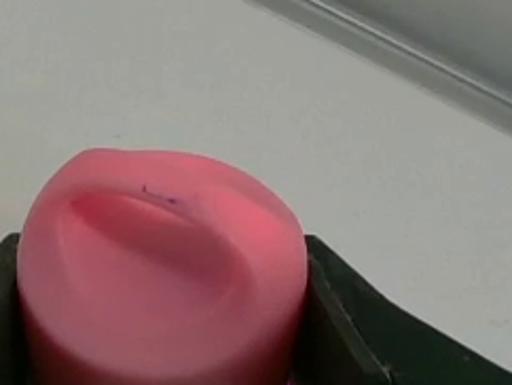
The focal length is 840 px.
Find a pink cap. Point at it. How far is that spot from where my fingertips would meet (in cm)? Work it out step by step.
Where the fingertips would meet: at (162, 256), depth ≈ 14.9 cm
Pink cap: at (159, 261), depth ≈ 11.6 cm
Ahead = object depth - fingertip depth = 11.6 - 14.9 = -3.3 cm
Right of the fingertips ≈ 0.0 cm
Down from the fingertips ≈ -0.4 cm
Total distance = √(ahead² + right² + down²) = √((-3.3)² + 0.0² + (-0.4)²) = 3.3 cm
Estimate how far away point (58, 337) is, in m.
0.114
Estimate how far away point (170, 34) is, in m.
0.499
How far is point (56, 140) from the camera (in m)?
0.434
